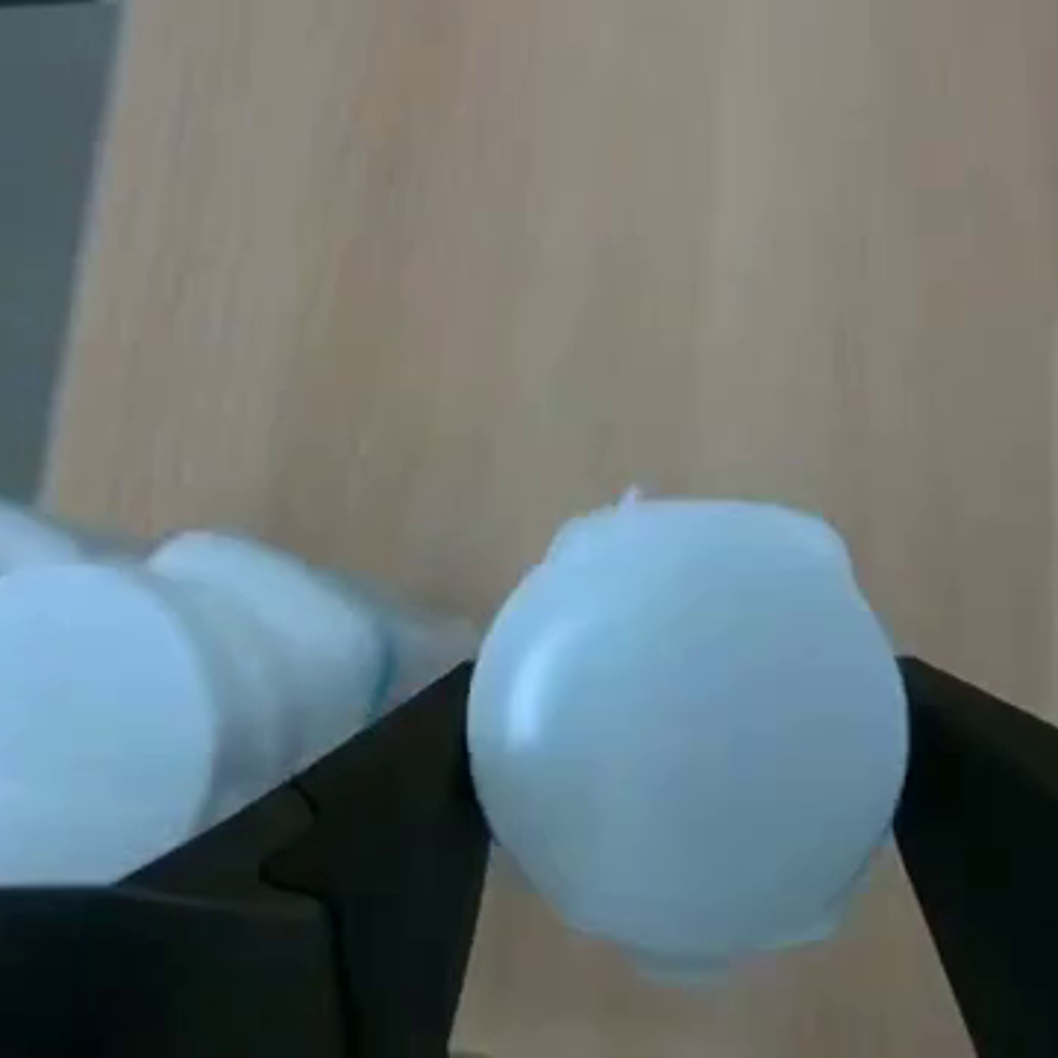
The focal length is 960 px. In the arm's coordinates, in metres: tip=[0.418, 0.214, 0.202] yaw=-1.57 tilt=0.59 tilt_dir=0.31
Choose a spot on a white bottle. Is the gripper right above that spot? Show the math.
White bottle: pixel (692, 739)
Where the gripper would land: (685, 704)
Gap right in the picture ≈ 0.003 m
Gap up in the picture ≈ -0.005 m
Picture right, in the arm's axes = (cos(yaw), sin(yaw)) = (cos(-1.57), sin(-1.57)) = (0.001, -1.000)
Picture up, in the arm's axes = (-sin(yaw), cos(yaw)) = (1.000, 0.001)
Move = gap right * picture right + gap up * picture up = 0.003 * (0.001, -1.000) + (-0.005) * (1.000, 0.001) = (-0.005, -0.003) m
New position = tip + move = (0.418, 0.214) + (-0.005, -0.003) = (0.413, 0.211) m
Length of the move = sqrt((-0.005)^2 + (-0.003)^2) = 0.006 m
Lined up (within 0.02 m)? 0.006 < 0.02, so yes
